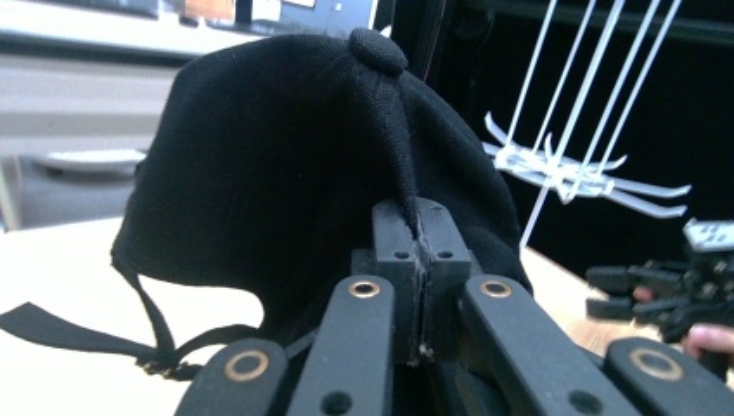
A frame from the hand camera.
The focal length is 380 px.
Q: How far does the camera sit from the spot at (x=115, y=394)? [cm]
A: I'd estimate 28.4 cm.
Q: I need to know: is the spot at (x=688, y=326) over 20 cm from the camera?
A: Yes
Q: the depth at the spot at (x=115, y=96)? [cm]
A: About 115.4 cm.
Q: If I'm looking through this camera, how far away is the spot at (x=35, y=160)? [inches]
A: Its depth is about 61.0 in.
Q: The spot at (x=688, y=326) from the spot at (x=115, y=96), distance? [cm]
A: I'd say 142.3 cm.
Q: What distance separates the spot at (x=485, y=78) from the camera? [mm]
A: Roughly 1015 mm from the viewpoint.
